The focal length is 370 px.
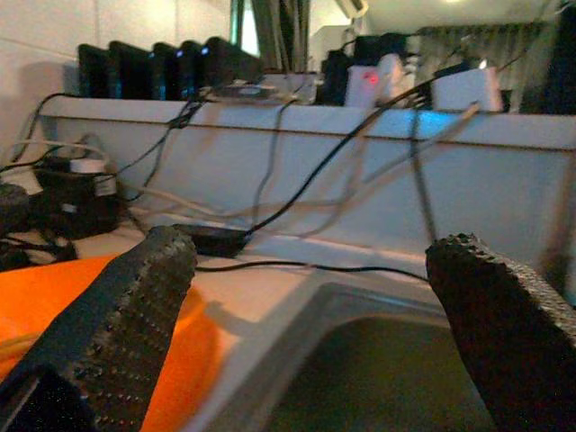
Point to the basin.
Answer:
[378,379]

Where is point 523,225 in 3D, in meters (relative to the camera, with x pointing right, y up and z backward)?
(0.287, -0.016, -0.439)

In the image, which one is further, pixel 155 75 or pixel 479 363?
pixel 155 75

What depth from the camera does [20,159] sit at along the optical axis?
0.688m

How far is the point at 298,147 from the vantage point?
52.5 centimetres

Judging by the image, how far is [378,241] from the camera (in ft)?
1.704

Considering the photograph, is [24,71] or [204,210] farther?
[24,71]

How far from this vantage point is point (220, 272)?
1.679 feet

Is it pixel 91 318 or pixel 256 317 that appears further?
pixel 256 317

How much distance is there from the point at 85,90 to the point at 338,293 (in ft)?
2.141

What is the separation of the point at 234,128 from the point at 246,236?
170mm

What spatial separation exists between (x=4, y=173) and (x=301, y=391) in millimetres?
565

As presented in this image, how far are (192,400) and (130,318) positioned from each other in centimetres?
23.5

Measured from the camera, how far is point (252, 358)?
1.077 ft

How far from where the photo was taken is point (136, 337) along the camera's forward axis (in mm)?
67

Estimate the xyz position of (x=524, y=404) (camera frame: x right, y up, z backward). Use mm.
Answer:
(45, -37, -69)

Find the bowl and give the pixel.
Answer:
(54, 280)

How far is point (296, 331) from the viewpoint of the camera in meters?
0.378

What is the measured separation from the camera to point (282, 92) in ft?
1.645
